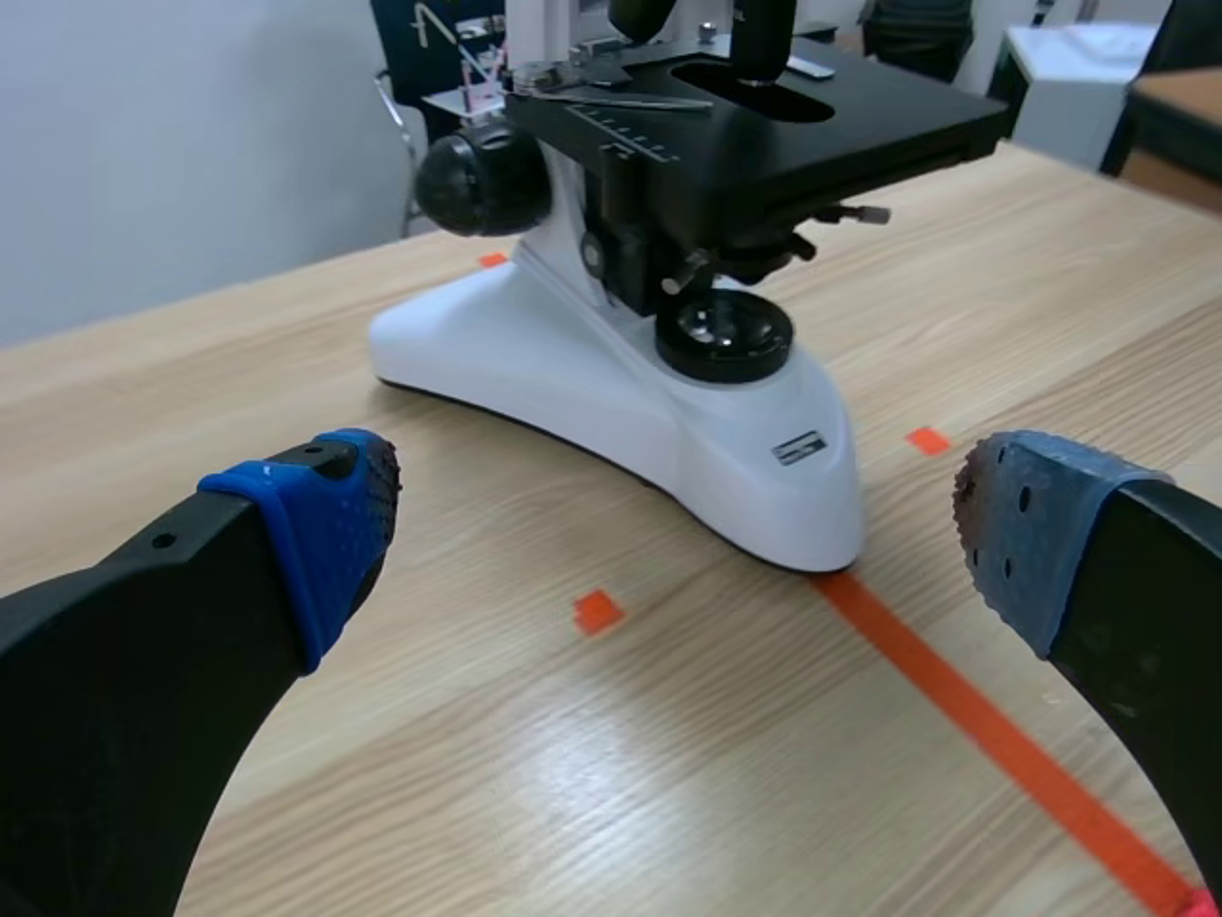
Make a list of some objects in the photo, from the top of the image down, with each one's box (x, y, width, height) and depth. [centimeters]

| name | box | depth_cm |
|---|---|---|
| white and black microscope | [370, 0, 634, 571] | 23.2 |
| black office chair | [370, 0, 134, 235] | 117.1 |
| orange tape | [905, 428, 46, 29] | 41.5 |
| orange tape | [811, 573, 382, 342] | 25.3 |
| orange tape | [575, 590, 49, 46] | 33.1 |

